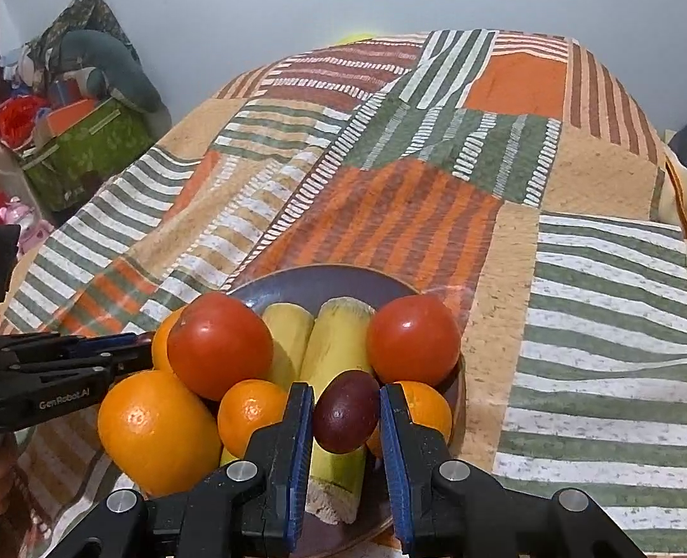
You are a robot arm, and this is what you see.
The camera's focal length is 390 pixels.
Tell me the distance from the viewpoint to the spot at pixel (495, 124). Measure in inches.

~14.3 inches.

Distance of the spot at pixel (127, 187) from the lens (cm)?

~42.1 centimeters.

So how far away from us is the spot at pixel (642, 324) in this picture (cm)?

~19.1 centimeters.

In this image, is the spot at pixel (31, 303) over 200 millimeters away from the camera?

Yes.

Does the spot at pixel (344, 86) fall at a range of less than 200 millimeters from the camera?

No.

